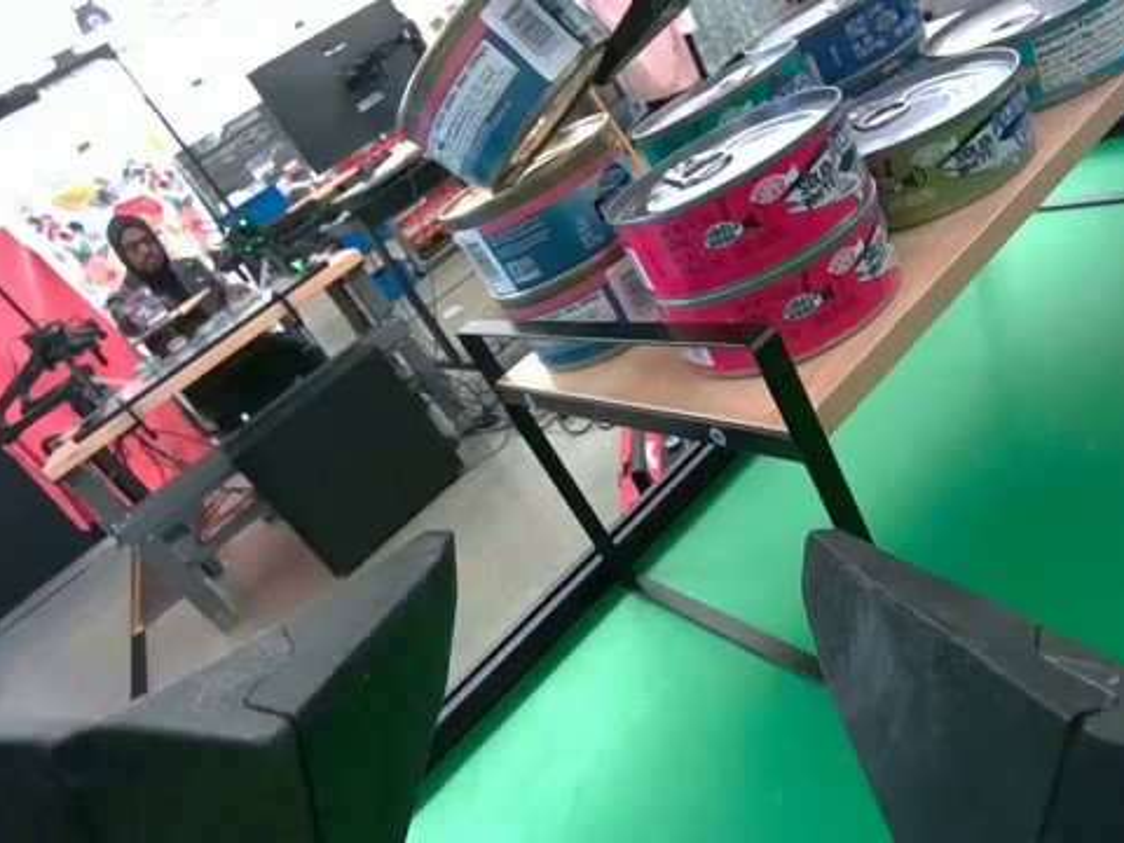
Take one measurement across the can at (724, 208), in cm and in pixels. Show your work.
Actual span ≈ 7.4 cm
Edge pixels: (632, 257), (850, 143)
Span in pixels = sqrt((850 - 632)^2 + (257 - 143)^2) = 246 px
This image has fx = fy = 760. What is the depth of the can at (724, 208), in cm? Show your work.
Depth = focal length * actual span / span in pixels = 760 * 7.4 / 246 = 22.9 cm
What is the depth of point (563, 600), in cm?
43.9
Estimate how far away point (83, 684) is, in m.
3.065
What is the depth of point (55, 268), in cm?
395.1
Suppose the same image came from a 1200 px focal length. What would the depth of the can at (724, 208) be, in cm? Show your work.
Depth = focal length * actual span / span in pixels = 1200 * 7.4 / 246 = 36.1 cm
